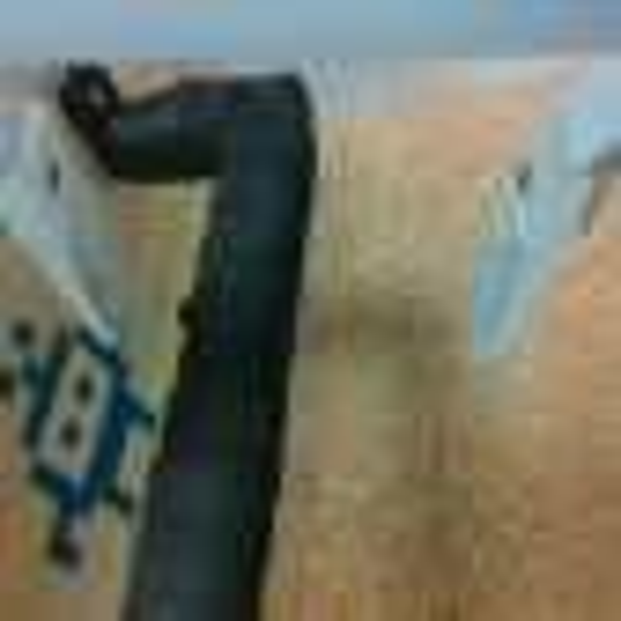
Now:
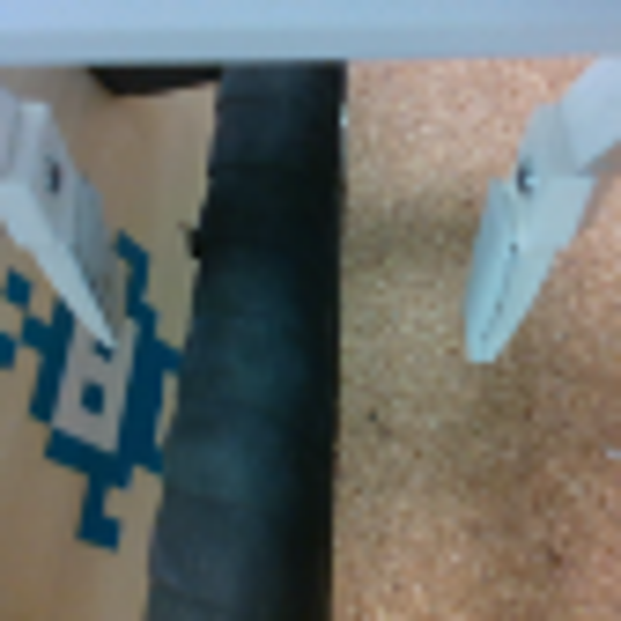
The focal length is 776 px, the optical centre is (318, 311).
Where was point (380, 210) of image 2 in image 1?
[329, 299]
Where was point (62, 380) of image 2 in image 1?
[48, 417]
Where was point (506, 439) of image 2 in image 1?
[419, 510]
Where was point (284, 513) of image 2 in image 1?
[243, 532]
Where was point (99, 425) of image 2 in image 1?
[73, 460]
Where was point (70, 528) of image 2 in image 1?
[40, 547]
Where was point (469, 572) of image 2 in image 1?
out of view
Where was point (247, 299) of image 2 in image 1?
[226, 361]
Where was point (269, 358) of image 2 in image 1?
[241, 409]
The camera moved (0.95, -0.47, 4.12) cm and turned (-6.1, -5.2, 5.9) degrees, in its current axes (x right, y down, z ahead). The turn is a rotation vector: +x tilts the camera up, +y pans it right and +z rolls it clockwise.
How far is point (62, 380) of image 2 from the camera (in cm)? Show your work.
In image 1: (48, 417)
Lens distortion: small
Corrected for the turn = (48, 417) rotated by (6.1, 5.2, -5.9) degrees = (135, 355)
Shift in x = 135 - 62 = 73 px
Pixels from centre = 135 - 318 = -183 px
Depth = (focal length * move right - pixels from centre * move ahead) / shift = (776 * 0.95 - (-183) * 4.12) / 73 = (737.2 - (-753.96)) / 73 = 1491.16 / 73 = 20.4 cm
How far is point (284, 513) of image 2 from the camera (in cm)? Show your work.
In image 1: (243, 532)
Lens distortion: small
Corrected for the turn = (243, 532) rotated by (6.1, 5.2, -5.9) degrees = (333, 447)
Shift in y = 447 - 513 = -66 px
Pixels from centre = 447 - 311 = 136 px
Depth = (focal length * move down - pixels from centre * move ahead) / shift = (776 * (-0.47) - 136 * 4.12) / (-66) = (-364.72 - 560.32) / (-66) = -925.04 / (-66) = 14.0 cm
